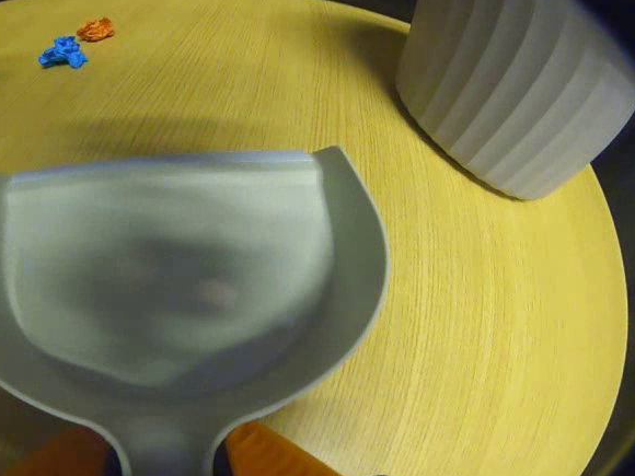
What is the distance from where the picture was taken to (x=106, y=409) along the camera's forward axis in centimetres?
9.9

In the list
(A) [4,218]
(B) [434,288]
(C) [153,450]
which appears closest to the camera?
(C) [153,450]

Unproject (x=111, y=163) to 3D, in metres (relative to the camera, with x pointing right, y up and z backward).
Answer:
(-0.103, 0.046, -0.154)

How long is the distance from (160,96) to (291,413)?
0.832 feet

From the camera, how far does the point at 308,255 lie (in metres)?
0.177

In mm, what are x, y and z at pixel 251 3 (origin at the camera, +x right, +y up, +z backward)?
(-42, 343, -360)

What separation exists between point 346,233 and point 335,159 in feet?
0.154

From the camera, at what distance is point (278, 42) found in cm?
30.8

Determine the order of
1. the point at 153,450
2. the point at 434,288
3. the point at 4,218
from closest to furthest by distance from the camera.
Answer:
1. the point at 153,450
2. the point at 4,218
3. the point at 434,288

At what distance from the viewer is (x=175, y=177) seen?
166mm

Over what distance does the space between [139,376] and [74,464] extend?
0.062 meters

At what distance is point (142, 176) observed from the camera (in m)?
0.159

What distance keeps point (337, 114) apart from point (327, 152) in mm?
89

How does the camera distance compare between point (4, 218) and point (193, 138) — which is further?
point (193, 138)

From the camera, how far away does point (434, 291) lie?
209mm

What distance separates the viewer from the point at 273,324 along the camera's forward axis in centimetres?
15.8

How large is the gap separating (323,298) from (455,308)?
99 millimetres

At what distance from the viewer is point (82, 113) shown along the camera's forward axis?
202 mm

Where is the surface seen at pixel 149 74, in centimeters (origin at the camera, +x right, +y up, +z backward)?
(-12.3, 15.8, -23.9)

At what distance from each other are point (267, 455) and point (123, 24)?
0.438m

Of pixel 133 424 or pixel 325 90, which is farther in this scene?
pixel 325 90

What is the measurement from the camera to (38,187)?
0.457 feet

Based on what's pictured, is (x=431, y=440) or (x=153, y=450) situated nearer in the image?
(x=153, y=450)
